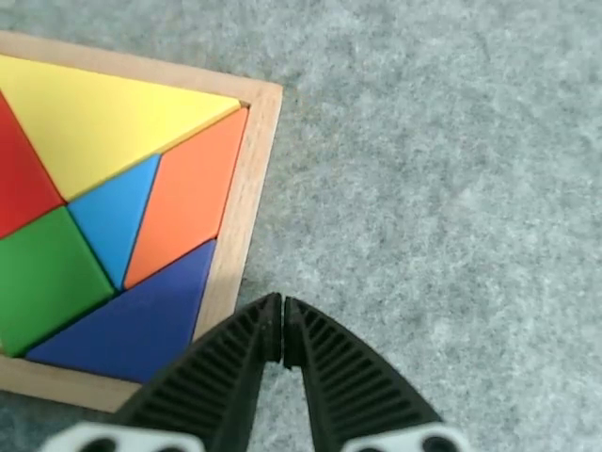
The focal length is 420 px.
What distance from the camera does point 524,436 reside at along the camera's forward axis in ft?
0.453

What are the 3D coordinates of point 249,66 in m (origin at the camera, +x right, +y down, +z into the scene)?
(-0.025, -0.063, 0.169)

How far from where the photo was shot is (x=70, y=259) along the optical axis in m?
0.136

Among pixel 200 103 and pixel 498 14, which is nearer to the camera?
pixel 200 103

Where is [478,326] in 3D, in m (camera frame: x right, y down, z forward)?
(0.057, 0.034, 0.147)

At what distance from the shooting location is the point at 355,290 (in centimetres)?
14.9

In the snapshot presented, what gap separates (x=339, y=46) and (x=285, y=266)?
9.3cm

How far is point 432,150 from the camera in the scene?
16.3 cm

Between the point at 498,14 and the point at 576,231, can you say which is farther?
the point at 498,14

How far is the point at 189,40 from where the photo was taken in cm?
17.1

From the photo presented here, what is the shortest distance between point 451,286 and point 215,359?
3.53 inches

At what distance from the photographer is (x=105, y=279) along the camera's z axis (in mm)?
135

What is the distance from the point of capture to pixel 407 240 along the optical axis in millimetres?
153

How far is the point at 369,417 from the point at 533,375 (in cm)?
9.0

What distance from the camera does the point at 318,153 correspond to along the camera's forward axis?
16.0cm

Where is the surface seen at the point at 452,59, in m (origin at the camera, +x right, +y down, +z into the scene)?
(0.058, -0.068, 0.175)

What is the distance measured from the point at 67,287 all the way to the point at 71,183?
0.115ft

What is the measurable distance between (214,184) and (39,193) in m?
0.057

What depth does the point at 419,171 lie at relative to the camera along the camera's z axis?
16.0cm

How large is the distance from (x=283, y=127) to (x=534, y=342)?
0.118 m

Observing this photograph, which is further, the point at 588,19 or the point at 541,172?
the point at 588,19
